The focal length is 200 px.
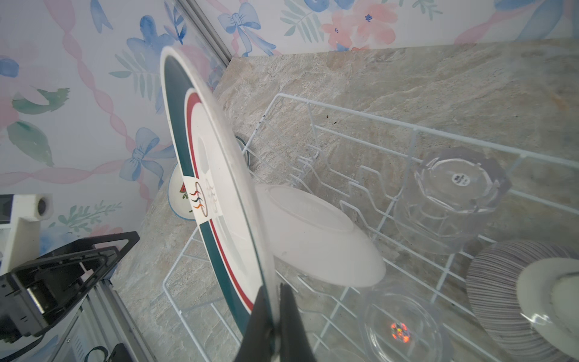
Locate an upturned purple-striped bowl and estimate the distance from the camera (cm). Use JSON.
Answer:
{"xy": [501, 294], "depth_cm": 18.2}

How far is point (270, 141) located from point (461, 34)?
37.2 cm

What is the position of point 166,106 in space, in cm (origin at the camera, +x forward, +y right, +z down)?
(16.4, -8.6, -5.7)

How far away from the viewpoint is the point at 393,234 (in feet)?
0.945

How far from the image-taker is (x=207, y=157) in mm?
156

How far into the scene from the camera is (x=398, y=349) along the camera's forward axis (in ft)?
0.536

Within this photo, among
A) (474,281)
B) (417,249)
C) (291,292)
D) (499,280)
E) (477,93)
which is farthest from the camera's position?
(477,93)

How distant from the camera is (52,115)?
414mm

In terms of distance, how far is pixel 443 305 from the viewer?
0.240m

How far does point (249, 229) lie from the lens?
73 millimetres

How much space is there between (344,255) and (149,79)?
0.618 metres

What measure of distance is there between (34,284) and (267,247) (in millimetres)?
278

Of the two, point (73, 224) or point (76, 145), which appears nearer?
point (76, 145)

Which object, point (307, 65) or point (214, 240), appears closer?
point (214, 240)

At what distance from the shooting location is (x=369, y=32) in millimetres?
401

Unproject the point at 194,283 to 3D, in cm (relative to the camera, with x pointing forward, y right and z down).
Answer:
(41.4, -16.1, 19.5)

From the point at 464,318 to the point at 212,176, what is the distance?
311 mm

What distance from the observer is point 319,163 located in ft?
1.257
